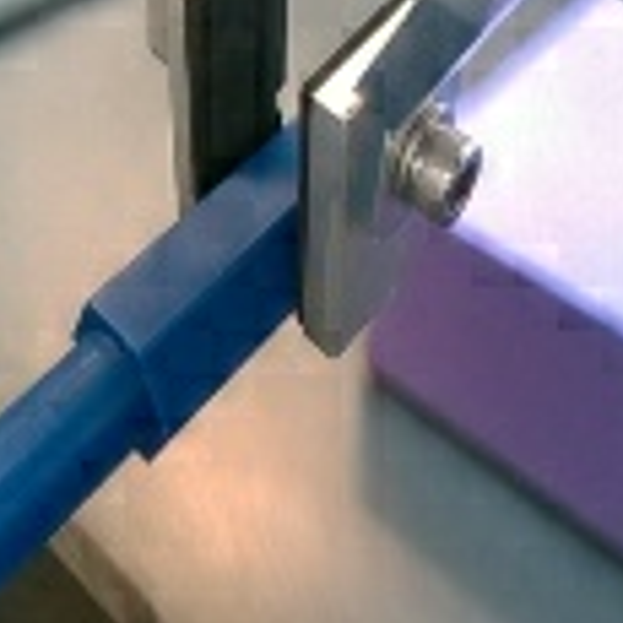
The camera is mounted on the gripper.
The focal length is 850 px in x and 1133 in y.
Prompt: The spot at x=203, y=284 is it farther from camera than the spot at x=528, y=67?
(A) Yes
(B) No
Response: (B) No

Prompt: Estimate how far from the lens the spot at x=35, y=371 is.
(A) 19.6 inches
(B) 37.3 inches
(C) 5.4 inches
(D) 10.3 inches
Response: (D) 10.3 inches

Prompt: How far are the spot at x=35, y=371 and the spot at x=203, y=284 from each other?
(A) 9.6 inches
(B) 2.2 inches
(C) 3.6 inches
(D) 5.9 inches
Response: (D) 5.9 inches

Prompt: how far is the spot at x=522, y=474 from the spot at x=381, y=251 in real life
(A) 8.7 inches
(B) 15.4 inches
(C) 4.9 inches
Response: (C) 4.9 inches

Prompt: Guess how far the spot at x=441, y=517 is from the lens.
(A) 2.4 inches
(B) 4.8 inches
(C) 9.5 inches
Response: (C) 9.5 inches

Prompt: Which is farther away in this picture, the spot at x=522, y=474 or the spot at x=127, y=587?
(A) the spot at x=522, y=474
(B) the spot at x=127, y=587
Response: (A) the spot at x=522, y=474

